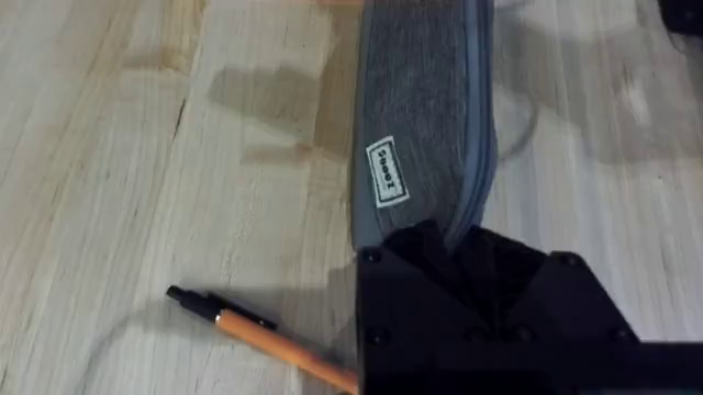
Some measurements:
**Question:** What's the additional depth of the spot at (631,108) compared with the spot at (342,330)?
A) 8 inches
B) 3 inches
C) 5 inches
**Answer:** B)

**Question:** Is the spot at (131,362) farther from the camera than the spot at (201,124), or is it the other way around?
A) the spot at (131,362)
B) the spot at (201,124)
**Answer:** B)

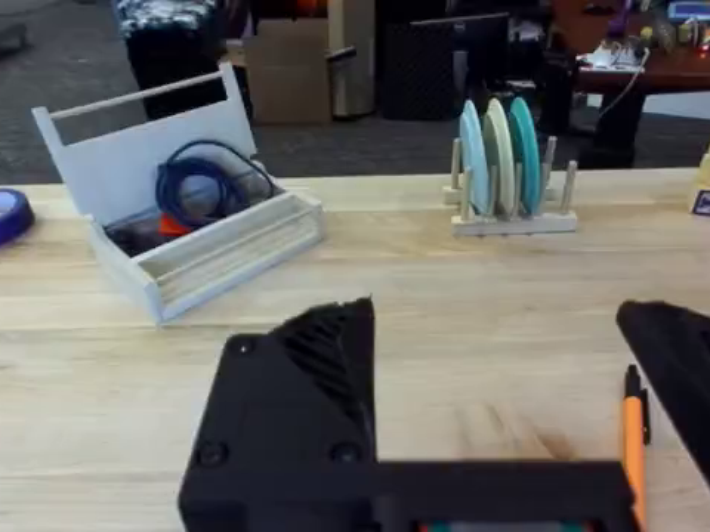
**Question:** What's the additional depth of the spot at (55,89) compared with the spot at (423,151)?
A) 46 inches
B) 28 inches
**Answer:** A)

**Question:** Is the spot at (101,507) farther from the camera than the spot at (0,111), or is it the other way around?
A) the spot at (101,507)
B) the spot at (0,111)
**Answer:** B)

